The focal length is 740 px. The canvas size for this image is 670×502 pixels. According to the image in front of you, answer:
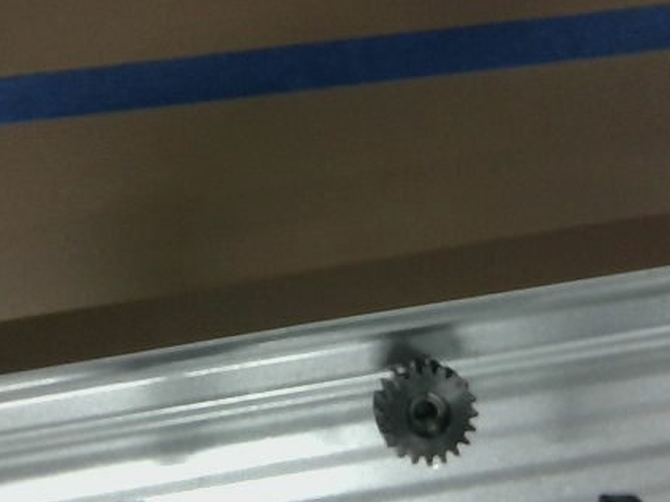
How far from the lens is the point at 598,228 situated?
0.169 m

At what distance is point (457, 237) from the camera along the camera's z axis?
167mm

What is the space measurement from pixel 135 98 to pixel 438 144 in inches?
2.67

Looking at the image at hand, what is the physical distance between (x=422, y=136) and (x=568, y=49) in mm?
37

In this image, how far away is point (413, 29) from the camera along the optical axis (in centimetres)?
16.2

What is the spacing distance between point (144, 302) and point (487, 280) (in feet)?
0.255

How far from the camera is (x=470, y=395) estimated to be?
15.6cm

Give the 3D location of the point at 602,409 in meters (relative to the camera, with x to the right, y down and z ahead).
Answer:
(0.061, 0.036, 0.170)

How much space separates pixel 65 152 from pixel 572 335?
0.395ft

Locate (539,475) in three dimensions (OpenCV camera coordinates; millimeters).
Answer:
(47, 52, 171)

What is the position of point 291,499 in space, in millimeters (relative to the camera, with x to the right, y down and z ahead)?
(-10, 57, 168)

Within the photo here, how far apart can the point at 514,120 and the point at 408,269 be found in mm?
41

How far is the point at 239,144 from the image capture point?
162mm

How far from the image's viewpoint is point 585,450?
6.73 inches

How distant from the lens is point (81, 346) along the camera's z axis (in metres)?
0.165

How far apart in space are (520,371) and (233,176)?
7.8cm

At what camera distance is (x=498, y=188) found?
6.55 inches

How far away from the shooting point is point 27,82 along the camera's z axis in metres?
0.158
